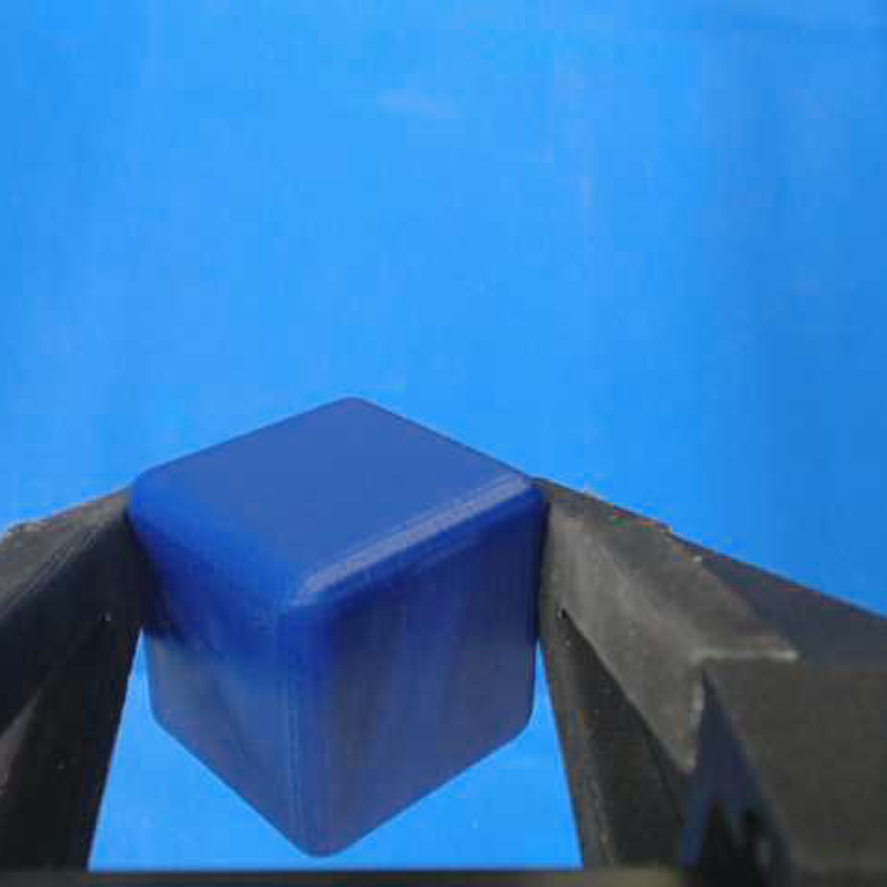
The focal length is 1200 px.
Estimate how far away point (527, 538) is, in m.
0.133
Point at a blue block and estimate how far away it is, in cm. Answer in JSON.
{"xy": [340, 601], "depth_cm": 12.8}
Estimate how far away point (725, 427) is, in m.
0.408
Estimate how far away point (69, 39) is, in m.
0.423
